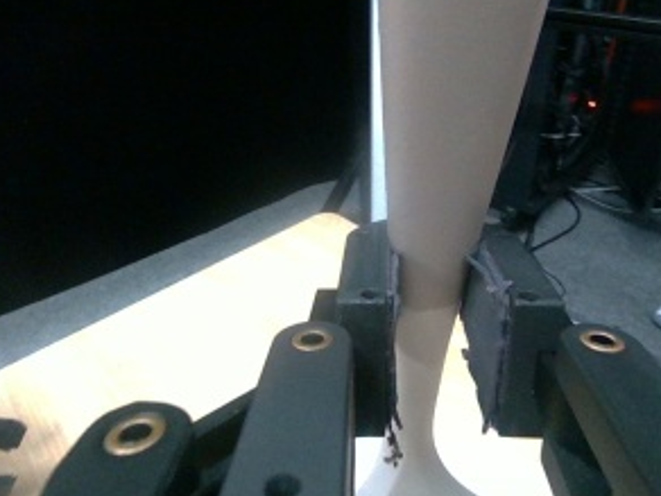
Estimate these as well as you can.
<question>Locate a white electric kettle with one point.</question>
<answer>I'd need a view that shows the white electric kettle, and this one doesn't.</answer>
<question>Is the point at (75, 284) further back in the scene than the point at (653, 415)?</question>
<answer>yes</answer>
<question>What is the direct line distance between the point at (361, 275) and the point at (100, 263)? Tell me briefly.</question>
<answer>Looks like 5.0 feet.</answer>
